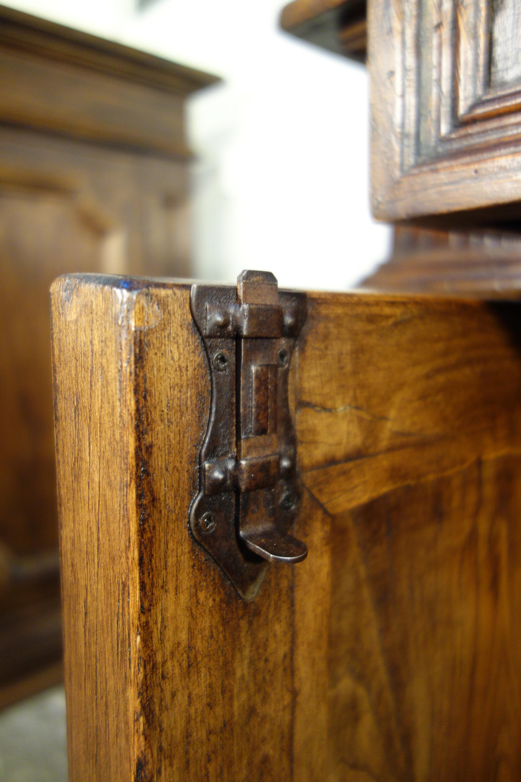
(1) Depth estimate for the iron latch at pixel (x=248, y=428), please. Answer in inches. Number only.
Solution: 7.8
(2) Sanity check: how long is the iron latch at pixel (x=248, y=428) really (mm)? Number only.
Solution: 93
